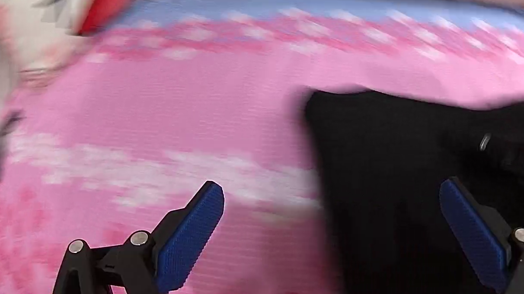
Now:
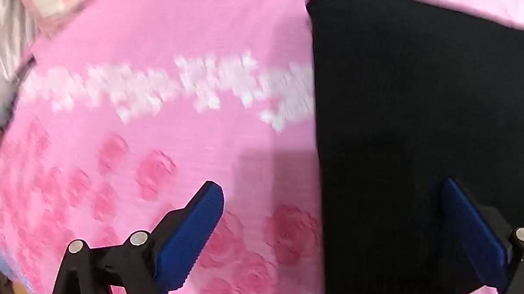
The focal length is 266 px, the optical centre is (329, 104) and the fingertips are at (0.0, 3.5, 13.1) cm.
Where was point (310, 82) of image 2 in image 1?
[305, 183]
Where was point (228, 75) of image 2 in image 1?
[225, 174]
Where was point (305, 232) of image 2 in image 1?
out of view
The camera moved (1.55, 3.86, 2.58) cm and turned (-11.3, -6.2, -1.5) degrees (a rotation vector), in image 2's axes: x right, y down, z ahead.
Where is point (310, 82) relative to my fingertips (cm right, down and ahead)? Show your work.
Same point in image 1: (305, 183)
Lens distortion: small
Without the rotation = (305, 183) rotated by (11.3, 6.2, 1.5) degrees = (333, 128)
Parallax in y = 128 − 82 = 46 px
Pixels from centre = 128 − 104 = 24 px
Depth = (focal length × move down − pixels from centre × move ahead) ÷ parallax = (266 × 3.86 − 24 × 2.58) ÷ 46 = (1026.76 − 61.92) ÷ 46 = 964.84 ÷ 46 = 21.0 cm
Right of the camera = (x − centre x) × depth ÷ focal length = (310 − 329) × 21.0 ÷ 266 = -1.5 cm
Down from the camera = (y − centre y) × depth ÷ focal length = (82 − 104) × 21.0 ÷ 266 = -1.7 cm
Offset = (right, down, depth) − fingertips = (-1.5, -1.7, 21.0) − (0.0, 3.5, 13.1) = (-1.5, -5.2, 7.9) cm
Would the fingertips close on that exact spot? no
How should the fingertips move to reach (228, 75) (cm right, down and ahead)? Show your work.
Same point in image 1: (225, 174)
Lens distortion: too large to triangulate
Estimated depth ≈ 21.2 cm
Right of the camera ≈ -8.5 cm
Down from the camera ≈ -2.4 cm
Offset = (right, down, depth) − fingertips = (-8.5, -2.4, 21.2) − (0.0, 3.5, 13.1) = (-8.5, -5.9, 8.1) cm
Would the fingertips close on that exact spot? no
